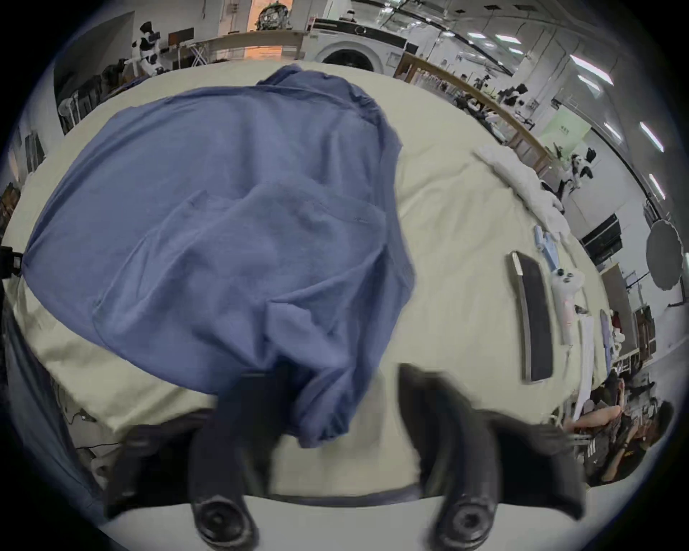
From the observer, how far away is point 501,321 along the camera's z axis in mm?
163

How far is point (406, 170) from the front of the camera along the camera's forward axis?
22.1 cm

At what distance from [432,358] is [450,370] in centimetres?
2.1

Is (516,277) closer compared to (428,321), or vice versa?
(428,321)

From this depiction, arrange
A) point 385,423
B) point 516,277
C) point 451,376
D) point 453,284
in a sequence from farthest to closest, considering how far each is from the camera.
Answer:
point 516,277
point 453,284
point 451,376
point 385,423

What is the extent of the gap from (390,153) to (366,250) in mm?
154

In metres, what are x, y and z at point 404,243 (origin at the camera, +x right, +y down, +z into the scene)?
(0.052, -0.028, 0.169)

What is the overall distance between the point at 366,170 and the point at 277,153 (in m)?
0.09

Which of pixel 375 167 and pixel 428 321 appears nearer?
pixel 428 321

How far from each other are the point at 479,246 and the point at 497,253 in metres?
0.04

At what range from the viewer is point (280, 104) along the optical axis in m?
0.23

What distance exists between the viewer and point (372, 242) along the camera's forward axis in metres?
0.13

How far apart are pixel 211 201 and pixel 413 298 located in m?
0.17

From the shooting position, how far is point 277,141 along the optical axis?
16.4 centimetres

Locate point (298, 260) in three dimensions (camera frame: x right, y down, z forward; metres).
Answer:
(-0.027, -0.009, 0.118)

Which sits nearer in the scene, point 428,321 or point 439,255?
point 428,321

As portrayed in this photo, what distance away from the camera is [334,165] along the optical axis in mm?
185

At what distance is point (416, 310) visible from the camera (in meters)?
0.15

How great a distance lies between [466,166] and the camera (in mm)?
282

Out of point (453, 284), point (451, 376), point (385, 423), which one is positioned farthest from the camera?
point (453, 284)

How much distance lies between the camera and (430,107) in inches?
17.20

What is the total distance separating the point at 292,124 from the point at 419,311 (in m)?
0.23

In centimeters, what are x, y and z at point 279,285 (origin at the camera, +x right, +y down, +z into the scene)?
(-3.6, 0.6, 10.9)
